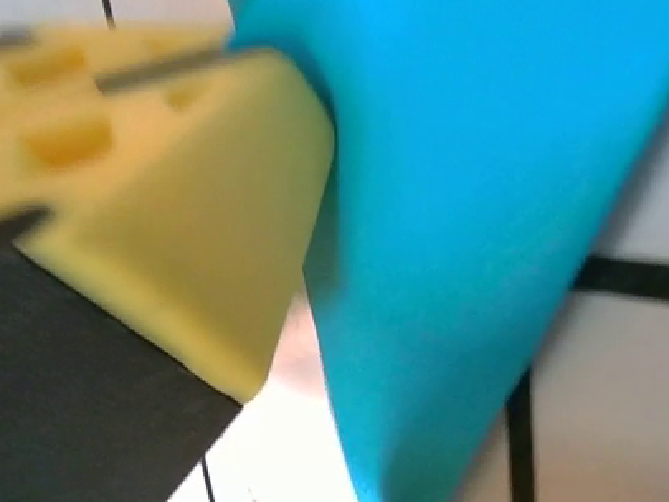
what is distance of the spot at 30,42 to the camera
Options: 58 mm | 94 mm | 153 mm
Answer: 94 mm
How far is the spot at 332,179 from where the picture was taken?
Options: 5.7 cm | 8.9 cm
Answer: 8.9 cm
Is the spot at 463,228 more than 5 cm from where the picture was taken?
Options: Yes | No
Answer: Yes
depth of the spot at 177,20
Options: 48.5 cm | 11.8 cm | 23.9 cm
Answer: 11.8 cm
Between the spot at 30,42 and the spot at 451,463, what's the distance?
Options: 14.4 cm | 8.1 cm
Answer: 8.1 cm
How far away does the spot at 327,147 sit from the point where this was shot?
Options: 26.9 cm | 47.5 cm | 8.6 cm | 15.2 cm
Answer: 8.6 cm
